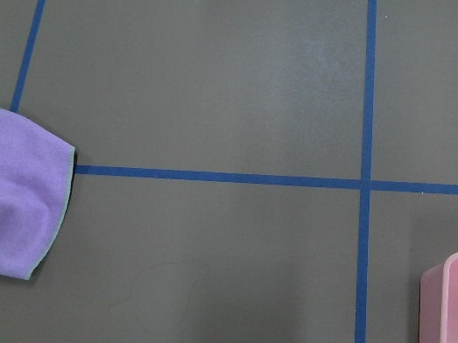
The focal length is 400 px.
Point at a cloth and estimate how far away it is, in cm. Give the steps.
Position in the image: (36, 159)
Edges: (37, 125), (37, 265)
Size in the image = 265 - 125 = 140 px
Physical size ~ 15.0 cm
Depth = focal length * physical size / size in the image = 400 * 15.0 / 140 = 42.9 cm
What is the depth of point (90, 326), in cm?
40.8
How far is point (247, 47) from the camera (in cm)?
46.1
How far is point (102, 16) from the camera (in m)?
0.484
